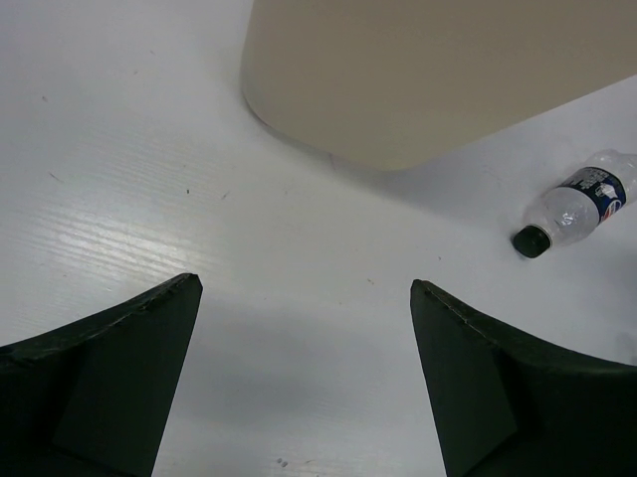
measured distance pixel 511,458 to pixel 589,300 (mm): 447
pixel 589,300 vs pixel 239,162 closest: pixel 239,162
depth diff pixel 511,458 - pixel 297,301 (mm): -241
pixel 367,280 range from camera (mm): 341
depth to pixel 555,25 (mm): 153
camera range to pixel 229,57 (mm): 321
